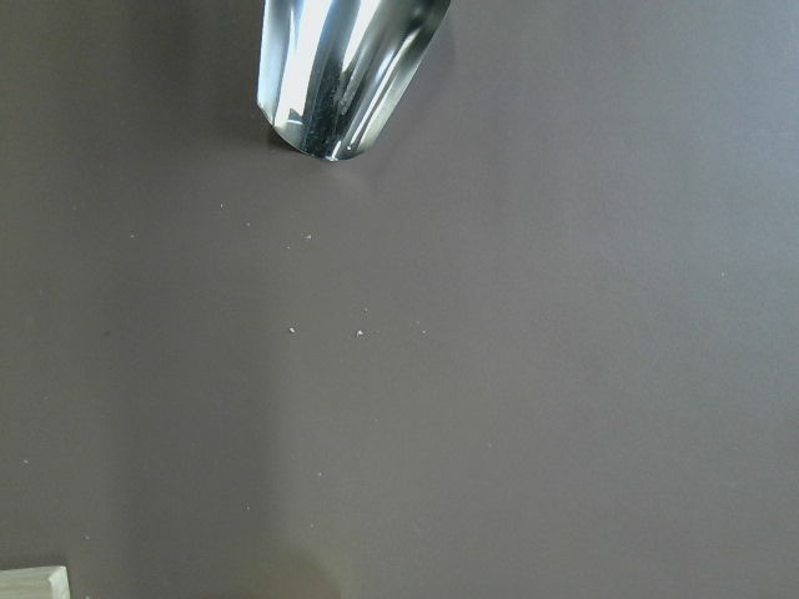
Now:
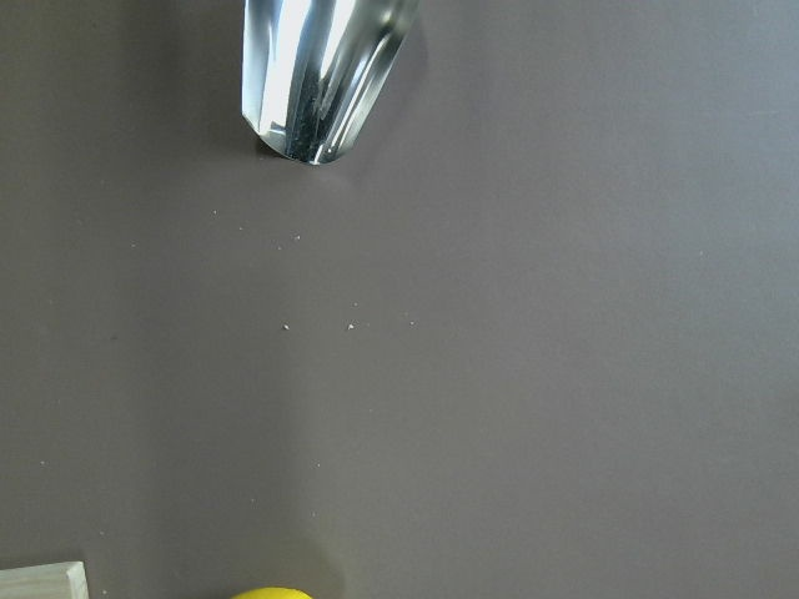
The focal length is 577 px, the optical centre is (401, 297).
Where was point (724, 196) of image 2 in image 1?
[748, 217]
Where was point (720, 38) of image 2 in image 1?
[754, 53]
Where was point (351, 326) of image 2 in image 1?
[360, 332]
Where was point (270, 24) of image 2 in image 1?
[292, 10]
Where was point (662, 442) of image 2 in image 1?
[671, 464]
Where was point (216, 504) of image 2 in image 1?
[210, 512]
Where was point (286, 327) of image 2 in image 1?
[292, 330]
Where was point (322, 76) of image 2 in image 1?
[344, 68]
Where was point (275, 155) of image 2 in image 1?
[288, 148]
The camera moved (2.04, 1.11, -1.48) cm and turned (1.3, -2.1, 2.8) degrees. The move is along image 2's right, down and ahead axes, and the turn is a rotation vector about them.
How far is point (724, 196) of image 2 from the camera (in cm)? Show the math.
In image 1: (748, 217)
Lens distortion: small
Without the rotation = (748, 217) rotated by (-1.3, 2.1, -2.8) degrees = (772, 211)
Shift in x = 772 - 724 = 48 px
Pixels from centre = 772 - 401 = 371 px
Depth = (focal length × move right - pixels from centre × move ahead) / shift = (577 × 2.04 - 371 × (-1.48)) / 48 = (1177.08 - (-549.08)) / 48 = 1726.16 / 48 = 36.0 cm
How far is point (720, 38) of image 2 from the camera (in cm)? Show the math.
In image 1: (754, 53)
Lens distortion: small
Without the rotation = (754, 53) rotated by (-1.3, 2.1, -2.8) degrees = (768, 45)
Shift in x = 768 - 720 = 48 px
Pixels from centre = 768 - 401 = 367 px
Depth = (focal length × move right - pixels from centre × move ahead) / shift = (577 × 2.04 - 367 × (-1.48)) / 48 = (1177.08 - (-543.16)) / 48 = 1720.24 / 48 = 35.8 cm
